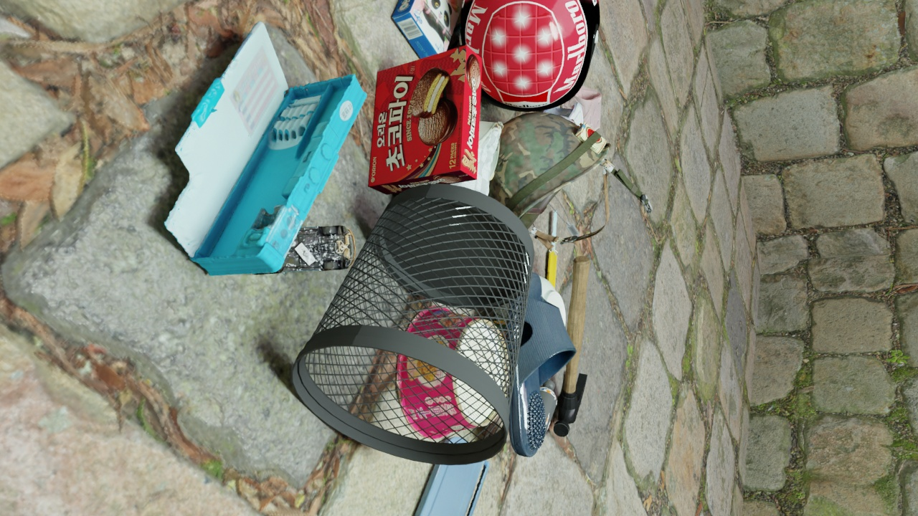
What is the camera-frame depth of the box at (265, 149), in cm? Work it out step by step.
Opposite edges: (305, 84), (210, 275)
Physical size across the view ≈ 19.4 cm
Size in the image = √((305 − 210)² + (275 − 84)²) = 213 px
Focal length ≈ 660 px
Distance = focal length × physical size ÷ size in the image = 660 × 19.4 ÷ 213 = 60.1 cm
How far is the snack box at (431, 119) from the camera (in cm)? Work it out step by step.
Opposite edges: (426, 57), (426, 184)
Physical size across the view ≈ 15.3 cm
Size in the image = 184 − 57 = 127 px
Distance = focal length × physical size ÷ size in the image = 660 × 15.3 ÷ 127 = 79.5 cm
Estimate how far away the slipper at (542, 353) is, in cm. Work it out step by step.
Opposite edges: (550, 282), (522, 455)
Physical size across the view ≈ 24.9 cm
Size in the image = √((550 − 522)² + (455 − 282)²) = 175 px
Distance = focal length × physical size ÷ size in the image = 660 × 24.9 ÷ 175 = 93.9 cm
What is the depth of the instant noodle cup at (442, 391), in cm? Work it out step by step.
Opposite edges: (442, 305), (442, 439)
Physical size across the view ≈ 17.8 cm
Size in the image = 439 − 305 = 134 px
Distance = focal length × physical size ÷ size in the image = 660 × 17.8 ÷ 134 = 87.7 cm
